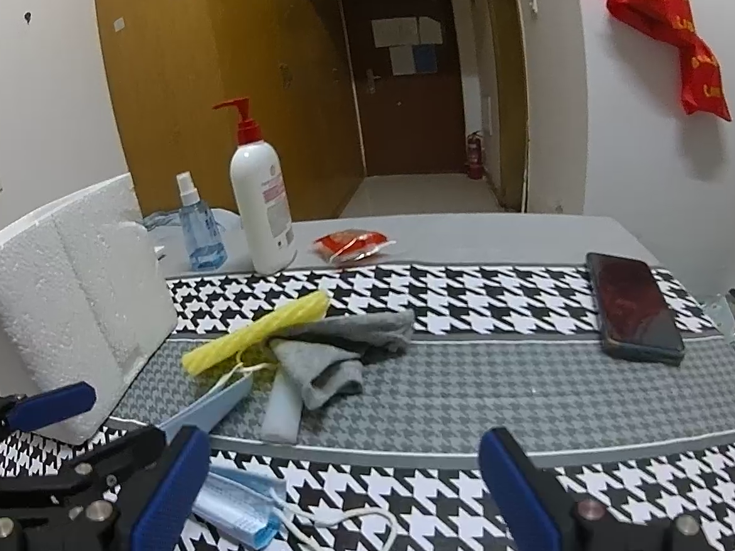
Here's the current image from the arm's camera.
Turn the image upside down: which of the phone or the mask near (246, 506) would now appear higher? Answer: the mask
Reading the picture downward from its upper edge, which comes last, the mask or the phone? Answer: the mask
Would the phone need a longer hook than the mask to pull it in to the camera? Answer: yes
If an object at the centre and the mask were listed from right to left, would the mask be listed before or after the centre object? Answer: after
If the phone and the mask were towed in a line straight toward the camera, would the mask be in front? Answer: yes
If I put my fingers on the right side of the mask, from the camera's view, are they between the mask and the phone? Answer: yes
